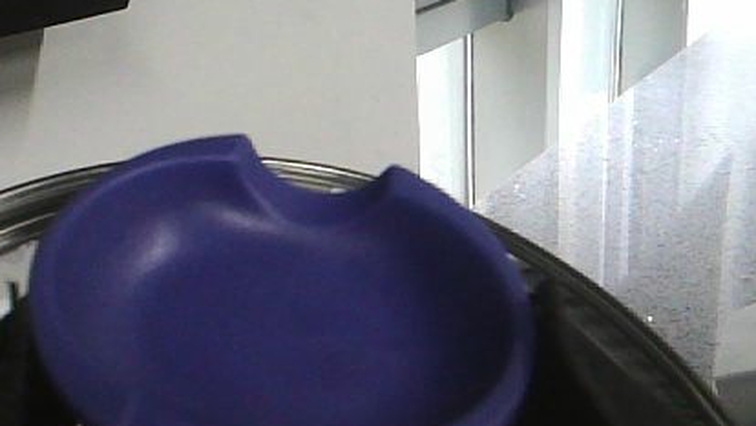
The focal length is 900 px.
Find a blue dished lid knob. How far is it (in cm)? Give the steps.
Pixel: (282, 350)
Edge pixels: (30, 282), (528, 382)
Apparent span = √((528 - 30)² + (382 - 282)²) = 508 px
True span ≈ 5.8 cm
Distance = focal length · true span / apparent span = 900 · 5.8 / 508 = 10.3 cm
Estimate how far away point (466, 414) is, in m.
0.098
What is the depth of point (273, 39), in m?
0.630
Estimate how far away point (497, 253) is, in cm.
11.7
